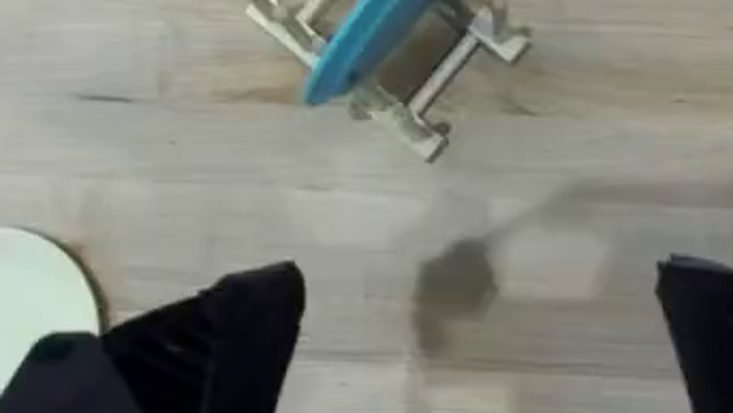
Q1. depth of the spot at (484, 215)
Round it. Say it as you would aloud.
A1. sixteen inches

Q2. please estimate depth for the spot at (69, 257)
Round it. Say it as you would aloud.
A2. seventeen inches

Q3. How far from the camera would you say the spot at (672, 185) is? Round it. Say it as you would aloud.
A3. sixteen inches

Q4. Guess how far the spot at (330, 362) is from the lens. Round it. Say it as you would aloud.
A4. seventeen inches

